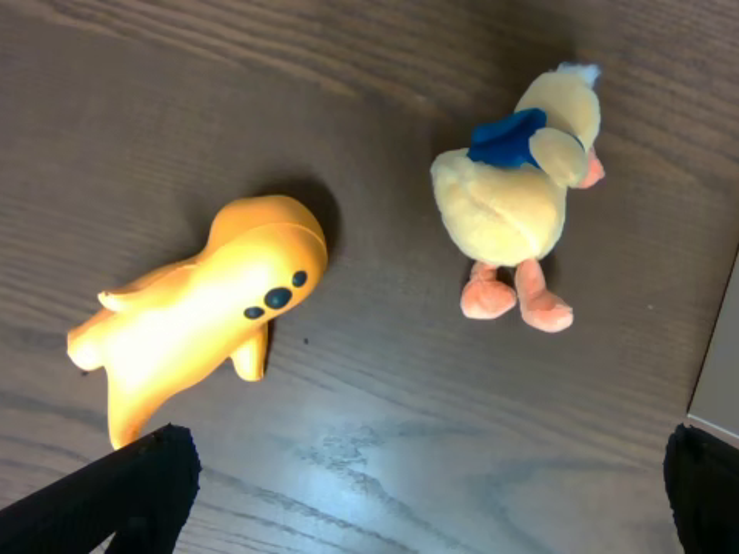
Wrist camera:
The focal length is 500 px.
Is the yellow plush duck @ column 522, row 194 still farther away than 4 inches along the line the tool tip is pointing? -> Yep.
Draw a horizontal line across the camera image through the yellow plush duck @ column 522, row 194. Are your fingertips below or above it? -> Below.
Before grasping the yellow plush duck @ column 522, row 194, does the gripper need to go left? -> Nope.
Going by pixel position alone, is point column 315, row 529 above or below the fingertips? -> Below.
